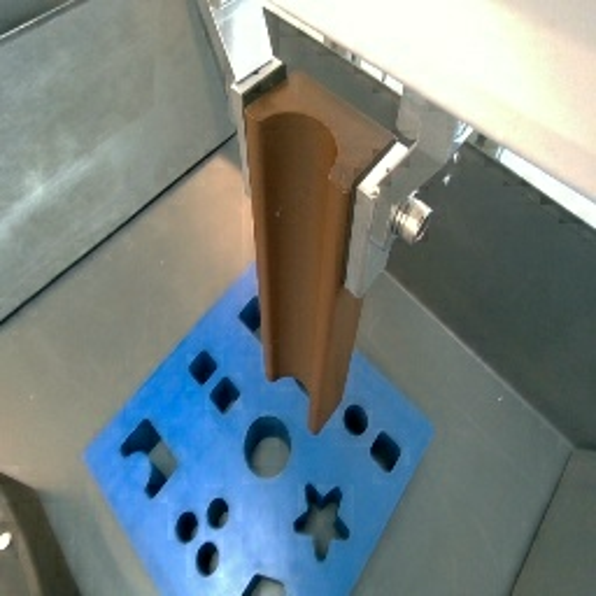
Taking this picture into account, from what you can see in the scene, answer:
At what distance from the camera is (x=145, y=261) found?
478 mm

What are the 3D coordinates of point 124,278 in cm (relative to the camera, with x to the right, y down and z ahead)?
(-21.5, -1.9, 46.7)

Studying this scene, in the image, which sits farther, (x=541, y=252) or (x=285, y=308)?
(x=541, y=252)

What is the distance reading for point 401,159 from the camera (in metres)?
0.108

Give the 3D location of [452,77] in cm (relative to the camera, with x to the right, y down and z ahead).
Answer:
(3.5, -3.6, 7.8)

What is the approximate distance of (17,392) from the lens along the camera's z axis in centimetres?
40.4

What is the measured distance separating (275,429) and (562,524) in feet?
0.859

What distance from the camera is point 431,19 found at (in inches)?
3.01

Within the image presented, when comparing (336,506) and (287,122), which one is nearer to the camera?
(287,122)

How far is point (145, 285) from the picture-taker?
0.462 metres

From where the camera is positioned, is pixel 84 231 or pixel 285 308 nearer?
pixel 285 308

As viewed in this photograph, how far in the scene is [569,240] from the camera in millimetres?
289

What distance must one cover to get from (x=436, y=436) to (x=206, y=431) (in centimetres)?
23.4

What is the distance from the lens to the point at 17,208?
1.447 ft

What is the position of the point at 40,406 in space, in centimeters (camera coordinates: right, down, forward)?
(-27.6, 9.0, 39.6)

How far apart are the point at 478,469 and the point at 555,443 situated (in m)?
0.086

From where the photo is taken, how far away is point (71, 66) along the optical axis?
0.453m

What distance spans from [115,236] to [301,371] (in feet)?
1.272

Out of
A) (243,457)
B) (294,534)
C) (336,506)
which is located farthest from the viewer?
(336,506)

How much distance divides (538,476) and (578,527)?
5.5cm

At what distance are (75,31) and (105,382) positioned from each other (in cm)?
32.7

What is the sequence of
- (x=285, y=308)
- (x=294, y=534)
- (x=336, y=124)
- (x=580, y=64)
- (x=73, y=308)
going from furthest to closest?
(x=73, y=308) → (x=294, y=534) → (x=285, y=308) → (x=336, y=124) → (x=580, y=64)

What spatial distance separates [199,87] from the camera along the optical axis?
548mm
